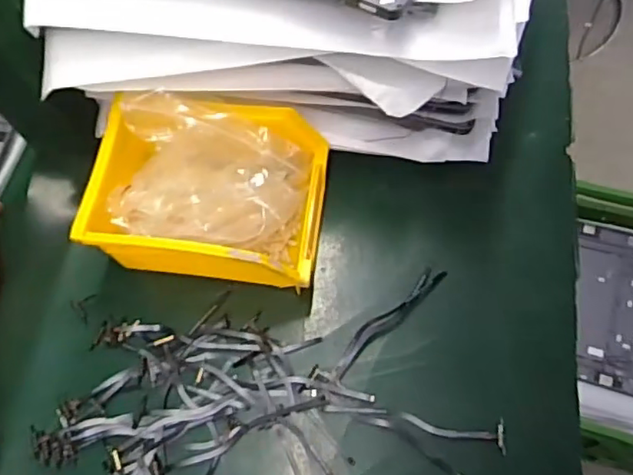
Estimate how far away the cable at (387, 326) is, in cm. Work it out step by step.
Edge pixels: (333, 375), (444, 270)
Real size ≈ 10.1 cm
Size in the image = √((444 - 333)² + (375 - 270)²) = 153 px
Focal length ≈ 590 px
Depth = focal length · real size / size in the image = 590 · 10.1 / 153 = 38.9 cm
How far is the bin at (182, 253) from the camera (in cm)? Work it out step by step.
Edge pixels: (91, 172), (323, 202)
Real size ≈ 15.2 cm
Size in the image = √((323 - 91)² + (202 - 172)²) = 234 px
Depth = focal length · real size / size in the image = 590 · 15.2 / 234 = 38.3 cm
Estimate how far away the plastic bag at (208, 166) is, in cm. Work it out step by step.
Edge pixels: (110, 194), (300, 226)
Real size ≈ 12.6 cm
Size in the image = √((300 - 110)² + (226 - 194)²) = 193 px
Depth = focal length · real size / size in the image = 590 · 12.6 / 193 = 38.5 cm
